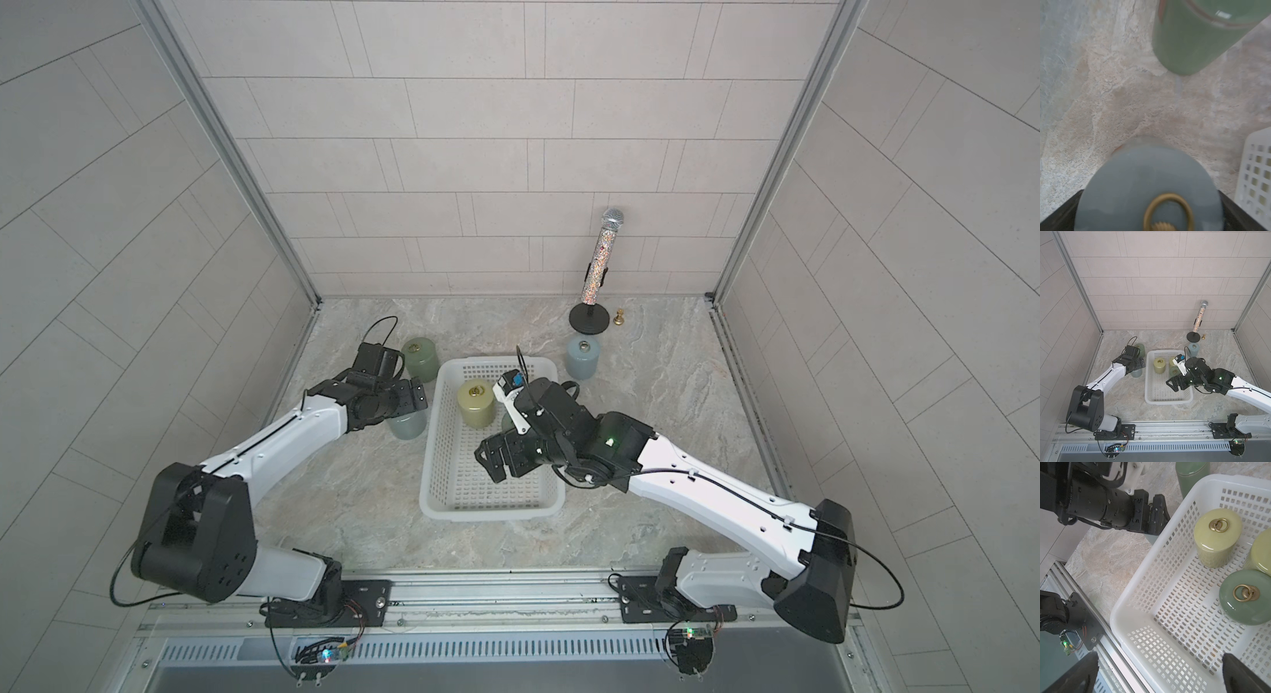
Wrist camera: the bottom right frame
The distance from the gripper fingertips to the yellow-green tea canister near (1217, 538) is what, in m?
About 0.208 metres straight-line.
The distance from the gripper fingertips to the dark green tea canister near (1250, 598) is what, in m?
About 0.163 metres straight-line.
